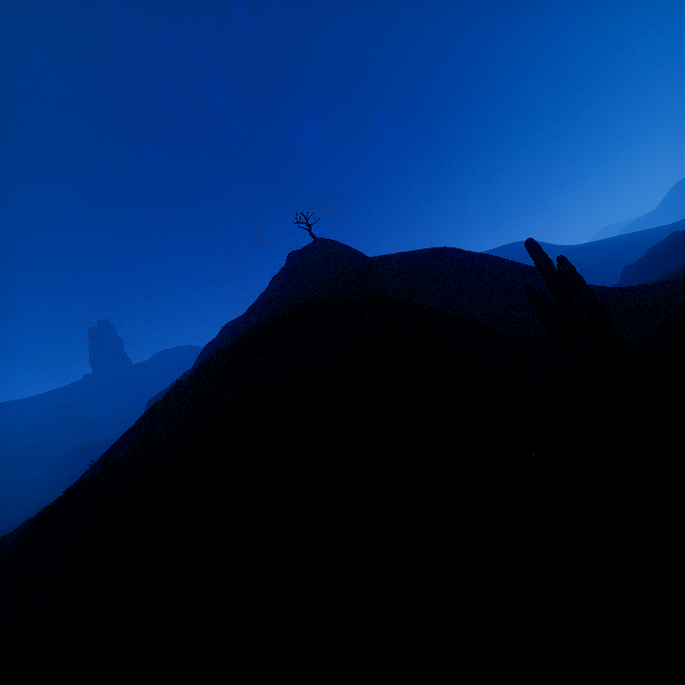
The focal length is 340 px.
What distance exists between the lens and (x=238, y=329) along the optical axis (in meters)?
36.7

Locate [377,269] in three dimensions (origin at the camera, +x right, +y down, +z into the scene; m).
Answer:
(2.57, -5.41, 25.27)

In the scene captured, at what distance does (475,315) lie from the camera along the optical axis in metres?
18.6

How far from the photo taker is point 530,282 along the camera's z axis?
2473cm

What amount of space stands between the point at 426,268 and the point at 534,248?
18945 millimetres

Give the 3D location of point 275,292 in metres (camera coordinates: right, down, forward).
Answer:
(-7.07, -5.26, 36.22)

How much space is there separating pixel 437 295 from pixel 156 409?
19.5 metres

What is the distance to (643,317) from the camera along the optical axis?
50.8ft

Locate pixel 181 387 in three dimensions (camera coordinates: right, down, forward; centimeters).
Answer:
(-796, 225, 1692)

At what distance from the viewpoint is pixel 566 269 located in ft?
30.1

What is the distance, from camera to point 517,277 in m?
26.4

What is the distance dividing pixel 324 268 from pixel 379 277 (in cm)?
1089

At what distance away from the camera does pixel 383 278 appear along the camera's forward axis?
77.1 feet

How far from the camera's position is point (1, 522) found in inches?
2719

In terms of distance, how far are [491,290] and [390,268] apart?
25.7ft

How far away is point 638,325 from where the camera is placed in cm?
1358

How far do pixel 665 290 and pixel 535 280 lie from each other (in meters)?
7.27
